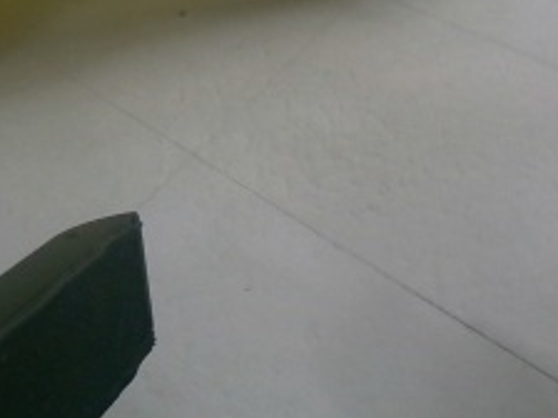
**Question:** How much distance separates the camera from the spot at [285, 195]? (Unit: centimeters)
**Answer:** 16.1 cm.

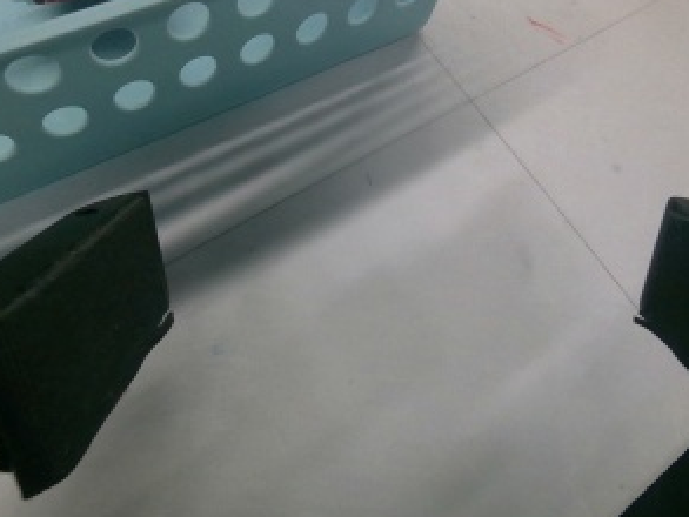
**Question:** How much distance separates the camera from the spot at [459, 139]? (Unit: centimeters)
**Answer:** 14.6 cm.

